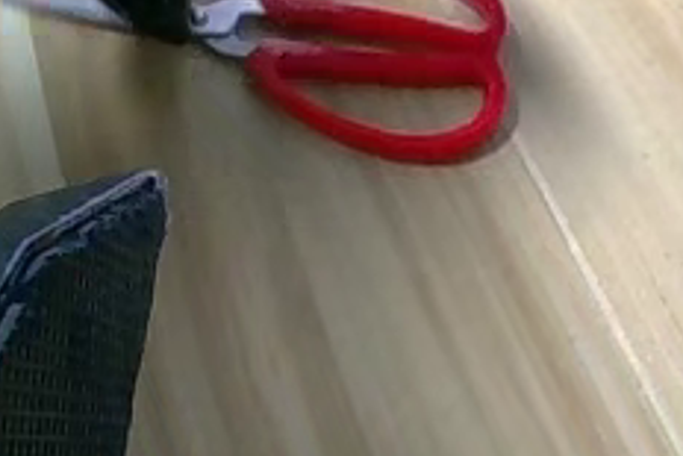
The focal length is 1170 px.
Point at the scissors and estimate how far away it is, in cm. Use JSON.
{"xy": [334, 42], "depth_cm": 39.3}
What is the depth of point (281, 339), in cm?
31.0
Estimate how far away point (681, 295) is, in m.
0.347
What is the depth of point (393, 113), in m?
0.377
